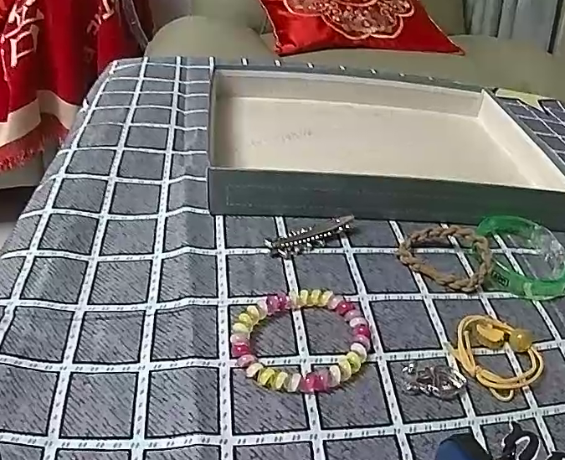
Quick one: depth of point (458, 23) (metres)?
That's 1.388 metres.
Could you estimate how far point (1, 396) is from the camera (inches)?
Point (1, 396) sits about 8.1 inches away.
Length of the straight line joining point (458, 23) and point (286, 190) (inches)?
Estimated: 51.9 inches.
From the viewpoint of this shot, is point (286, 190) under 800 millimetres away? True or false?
True.
